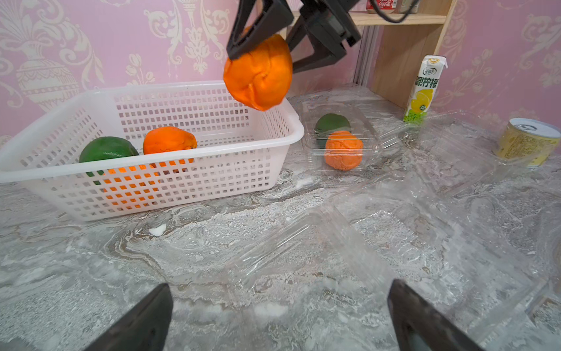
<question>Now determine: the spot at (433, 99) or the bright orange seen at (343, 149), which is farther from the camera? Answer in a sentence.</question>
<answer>Seen from the camera, of the spot at (433, 99) and the bright orange seen at (343, 149) the further one is the spot at (433, 99).</answer>
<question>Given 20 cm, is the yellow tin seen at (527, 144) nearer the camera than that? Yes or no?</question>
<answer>no</answer>
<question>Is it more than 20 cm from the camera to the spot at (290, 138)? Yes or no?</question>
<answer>yes</answer>
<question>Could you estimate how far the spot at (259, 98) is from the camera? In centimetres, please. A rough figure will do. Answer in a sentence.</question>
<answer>The spot at (259, 98) sits 21 cm from the camera.</answer>
